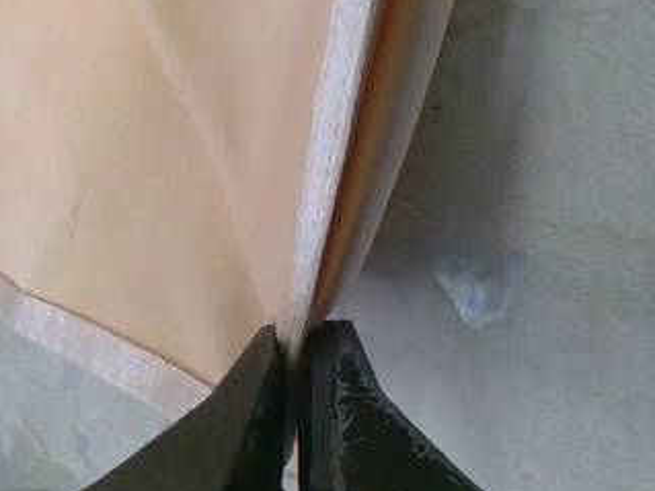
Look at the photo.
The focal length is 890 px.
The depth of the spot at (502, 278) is 16.1 cm.
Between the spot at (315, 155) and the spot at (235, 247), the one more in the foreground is the spot at (315, 155).
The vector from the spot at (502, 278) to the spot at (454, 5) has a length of 5.0 cm.
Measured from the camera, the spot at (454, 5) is 14.3 cm away.
